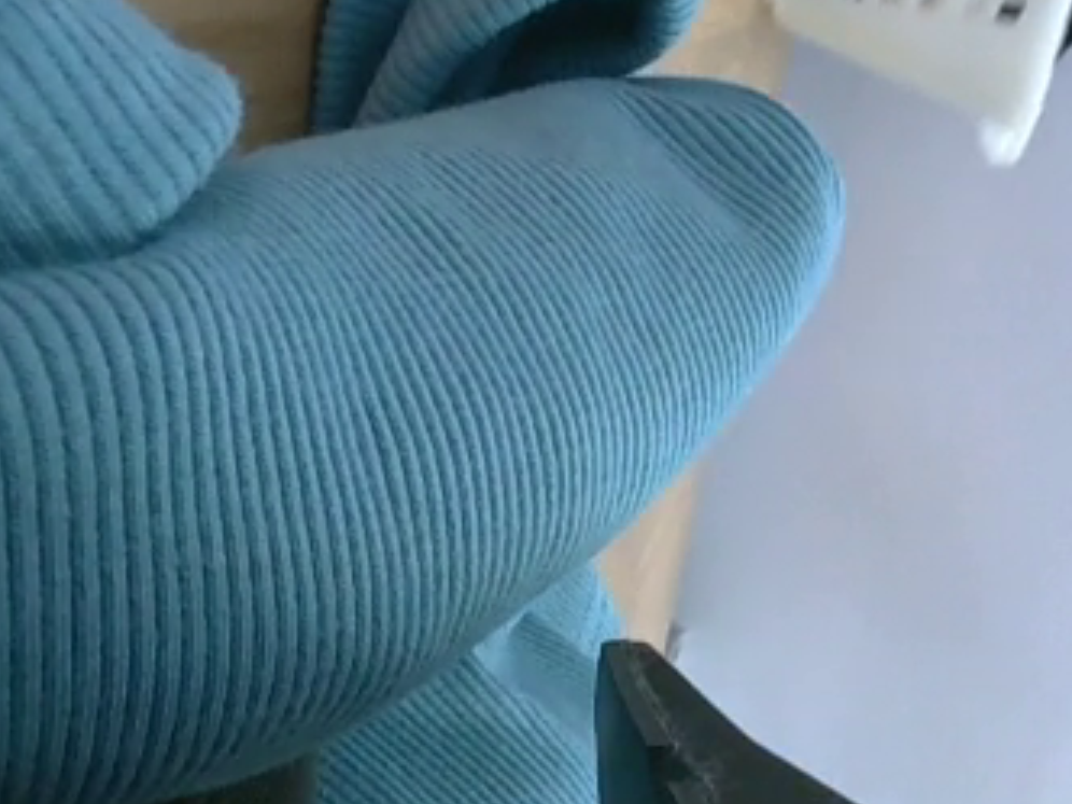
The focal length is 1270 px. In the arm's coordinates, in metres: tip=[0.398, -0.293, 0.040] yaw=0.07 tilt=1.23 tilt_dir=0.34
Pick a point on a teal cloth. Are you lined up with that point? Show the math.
Teal cloth: at (98, 521)
Going straight down, the gripper lands at: (459, 650)
Gap right in the image ≈ -0.050 m
Gap up in the image ≈ 0.054 m
Image right, in the arm's axes = (cos(yaw), sin(yaw)) = (cos(0.07), sin(0.07)) = (0.998, 0.070)
Image up, in the arm's axes = (-sin(yaw), cos(yaw)) = (-0.070, 0.998)
Move = gap right × image right + gap up × image up = -0.050 × (0.998, 0.070) + 0.054 × (-0.070, 0.998) = (-0.054, 0.050) m
Goal = tip + move = (0.398, -0.293) + (-0.054, 0.050) = (0.344, -0.243) m
Distance to move = √((-0.054)² + 0.050²) = 0.074 m
Lined up (within 0.02 m)? 0.074 ≥ 0.02, so no
